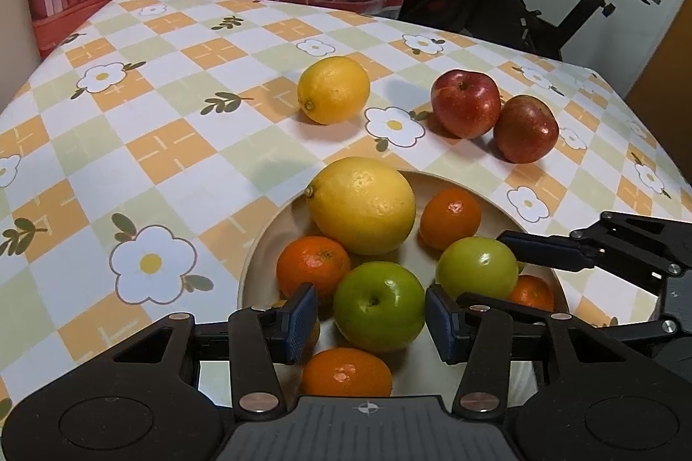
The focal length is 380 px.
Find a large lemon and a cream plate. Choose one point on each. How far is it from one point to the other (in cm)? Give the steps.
Large lemon: at (362, 206), depth ~ 19.3 cm
Cream plate: at (250, 266), depth ~ 18.3 cm
Offset across the image ~ 6.5 cm
Depth offset = 19.3 - 18.3 = 1.0 cm
Distance = sqrt(offset across the image**2 + depth offset**2) = sqrt(6.5**2 + 1.0**2) = 6.6 cm
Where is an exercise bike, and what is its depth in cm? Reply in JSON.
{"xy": [510, 13], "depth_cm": 109.8}
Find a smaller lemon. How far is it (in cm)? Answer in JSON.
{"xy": [334, 90], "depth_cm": 27.7}
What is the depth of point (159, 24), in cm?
37.2
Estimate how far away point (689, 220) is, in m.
0.364
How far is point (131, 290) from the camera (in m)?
0.181
